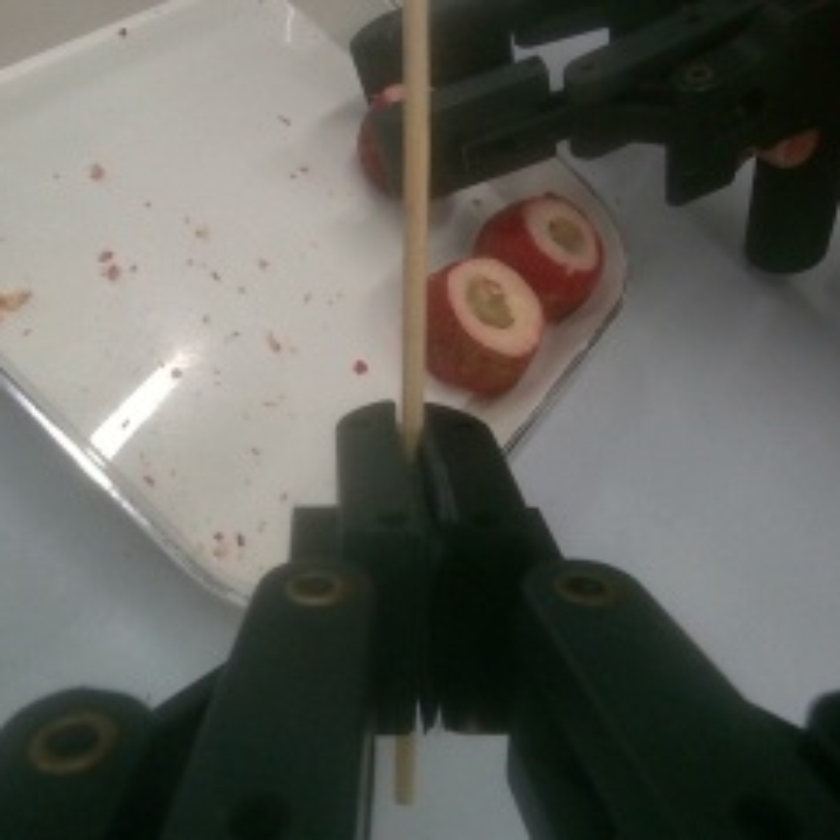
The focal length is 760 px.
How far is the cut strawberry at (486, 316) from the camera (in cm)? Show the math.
Physical size ≈ 3.1 cm
Edges: (486, 260), (486, 393)
Size in pixels = 393 − 260 = 133 px
Distance from the camera = focal length × physical size ÷ size in pixels = 760 × 3.1 ÷ 133 = 17.7 cm
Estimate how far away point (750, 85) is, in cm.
15.1
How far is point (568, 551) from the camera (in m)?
0.175
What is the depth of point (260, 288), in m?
0.172
